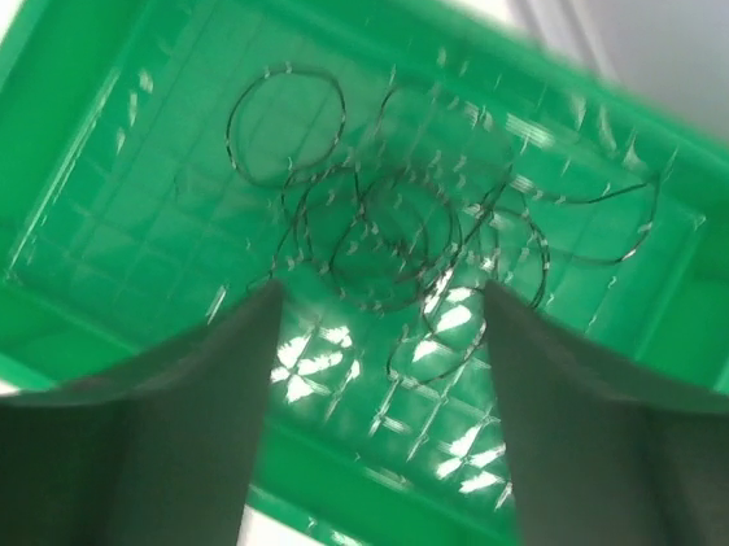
What's the camera's distance to the green tray at x=114, y=222?
approximately 29.3 cm
The green tray at x=114, y=222 on the left side of the tool? (Y/N)
Y
